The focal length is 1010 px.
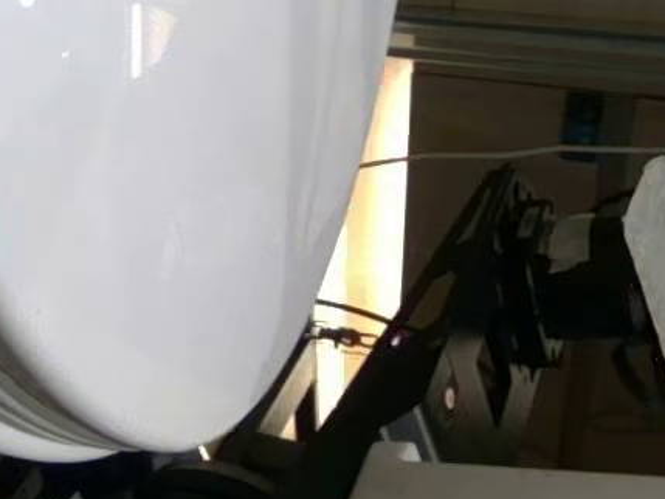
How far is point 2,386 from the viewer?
227 millimetres

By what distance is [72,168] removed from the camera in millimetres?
214

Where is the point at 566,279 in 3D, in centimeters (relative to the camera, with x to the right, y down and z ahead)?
(15.6, 2.1, 70.2)

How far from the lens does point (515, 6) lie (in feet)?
4.400

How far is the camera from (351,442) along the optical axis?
0.518 m

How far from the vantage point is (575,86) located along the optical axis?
1.354 meters

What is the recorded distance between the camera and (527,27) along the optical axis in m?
1.334

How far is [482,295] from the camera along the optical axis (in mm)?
670

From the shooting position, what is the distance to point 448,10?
1362 millimetres

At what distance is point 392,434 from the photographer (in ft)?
1.769
